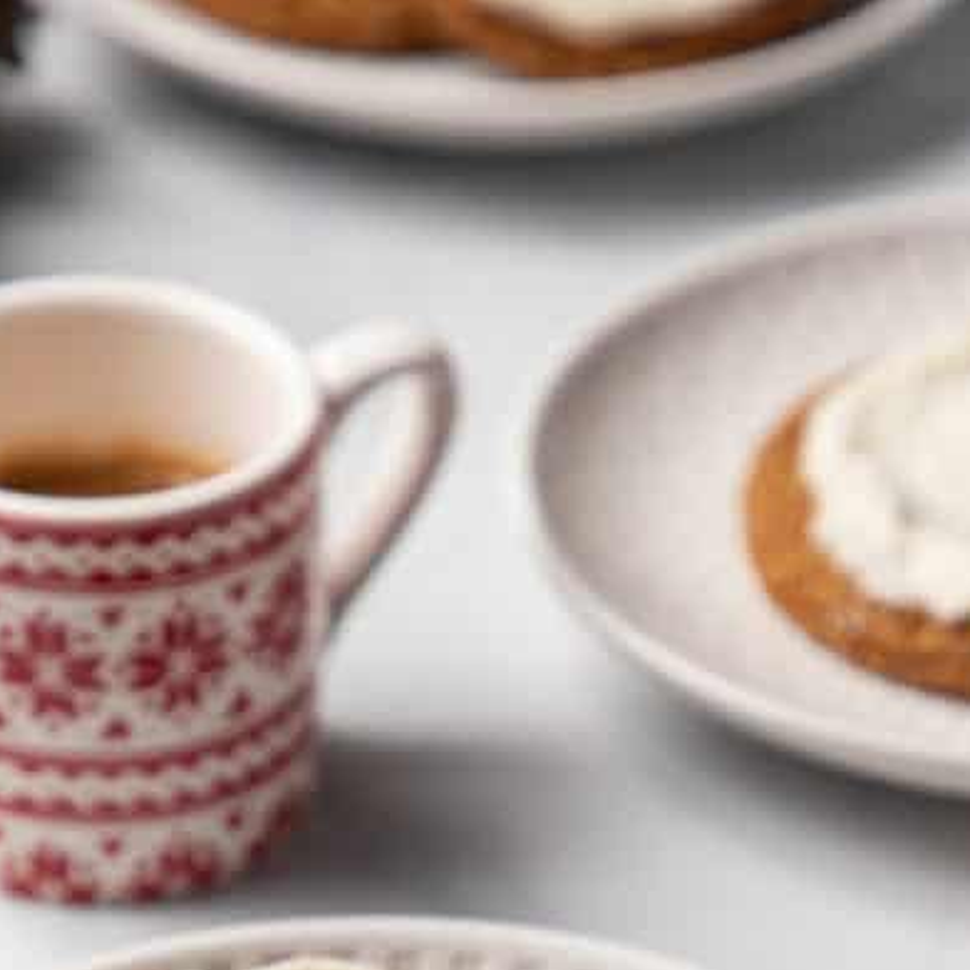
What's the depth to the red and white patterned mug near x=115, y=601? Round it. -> 71 cm
